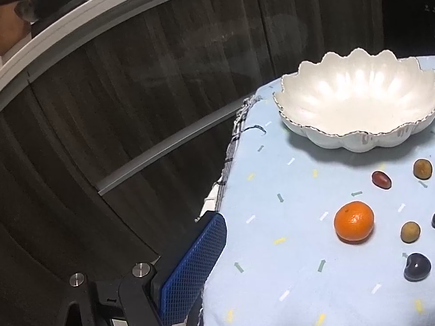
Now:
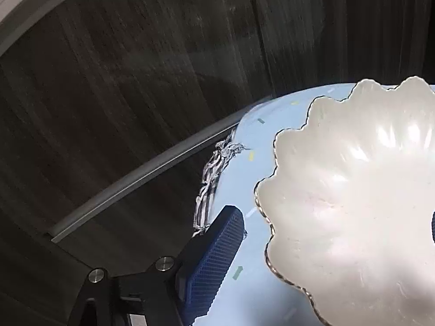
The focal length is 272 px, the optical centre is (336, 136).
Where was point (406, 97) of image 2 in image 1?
[353, 58]
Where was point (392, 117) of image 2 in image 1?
[346, 69]
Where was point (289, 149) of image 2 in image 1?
[288, 84]
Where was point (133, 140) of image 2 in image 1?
[183, 107]
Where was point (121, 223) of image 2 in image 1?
[162, 178]
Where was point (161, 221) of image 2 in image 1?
[193, 180]
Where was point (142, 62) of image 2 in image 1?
[195, 53]
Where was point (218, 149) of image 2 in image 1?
[245, 102]
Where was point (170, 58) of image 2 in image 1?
[213, 52]
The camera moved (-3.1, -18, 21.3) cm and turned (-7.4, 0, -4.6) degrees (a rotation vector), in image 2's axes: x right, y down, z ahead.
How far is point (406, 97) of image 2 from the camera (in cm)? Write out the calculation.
Same point in image 1: (353, 58)
Lens distortion: small
With the camera's turn undone = (353, 58) rotated by (7.4, 0, 4.6) degrees = (362, 20)
Disparity in y = 20 - 97 = -77 px
Pixels from centre = 20 - 136 = -116 px
Depth = (focal length · move down - pixels from centre · move ahead) / disparity = (272 · (-18) - (-116) · 21.3) / (-77) = (-4896 - (-2470.8)) / (-77) = -2425.2 / (-77) = 31.5 cm
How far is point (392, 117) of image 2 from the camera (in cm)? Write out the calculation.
Same point in image 1: (346, 69)
Lens distortion: small
With the camera's turn undone = (346, 69) rotated by (7.4, 0, 4.6) degrees = (353, 31)
Disparity in y = 31 - 117 = -86 px
Pixels from centre = 31 - 136 = -105 px
Depth = (focal length · move down - pixels from centre · move ahead) / disparity = (272 · (-18) - (-105) · 21.3) / (-86) = (-4896 - (-2236.5)) / (-86) = -2659.5 / (-86) = 30.9 cm
